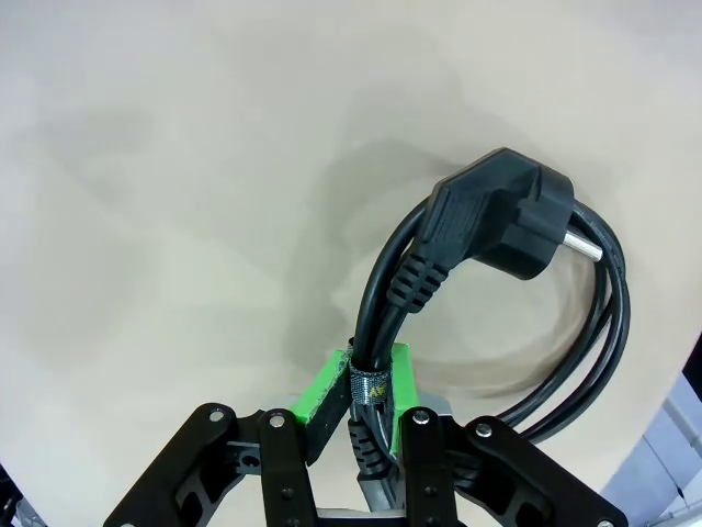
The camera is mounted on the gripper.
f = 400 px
> Depth to pixel (580, 339), please. A rough figure will do.
About 18 cm
> Estimate how far from the lens pixel (227, 260) is. A rough figure will do.
About 17 cm
> How far apart are pixel (420, 220) and pixel (580, 339) in real space, point to point? A rough figure will do.
About 13 cm
> which of pixel (467, 111) and pixel (60, 331) does the camera see from farther away
Pixel (60, 331)
